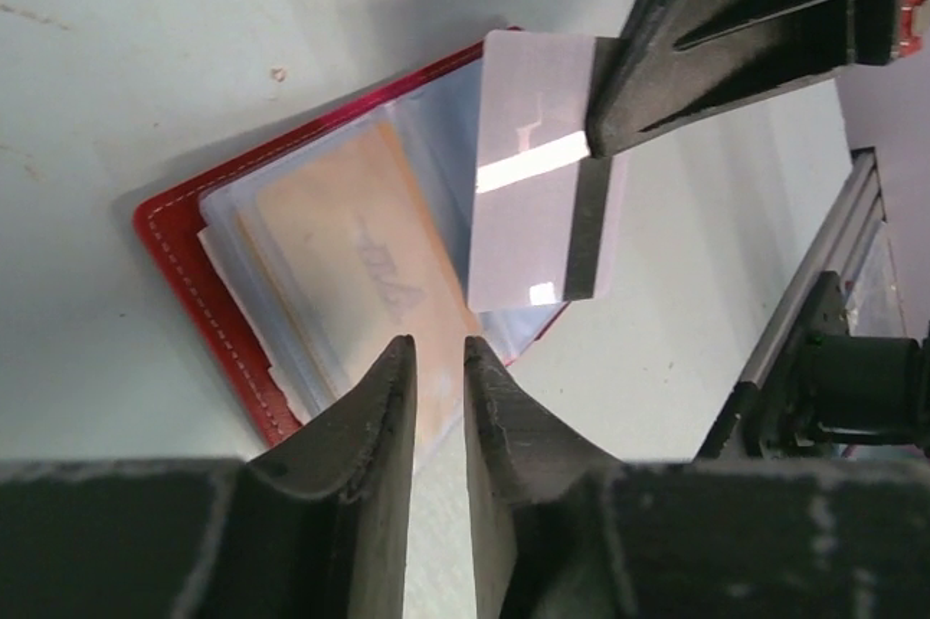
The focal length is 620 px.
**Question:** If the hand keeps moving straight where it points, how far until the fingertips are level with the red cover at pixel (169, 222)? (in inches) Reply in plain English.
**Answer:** The forward distance from the fingertips along the gripper's pointing direction to the red cover at pixel (169, 222) is 0.7 inches.

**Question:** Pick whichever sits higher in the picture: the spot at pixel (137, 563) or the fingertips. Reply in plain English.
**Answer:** The fingertips are higher in the picture.

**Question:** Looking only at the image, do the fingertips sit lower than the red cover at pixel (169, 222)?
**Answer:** Yes.

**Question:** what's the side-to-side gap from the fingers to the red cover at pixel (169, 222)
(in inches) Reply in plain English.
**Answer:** Measured left/right from the fingertips, the red cover at pixel (169, 222) sits 2.4 inches left.

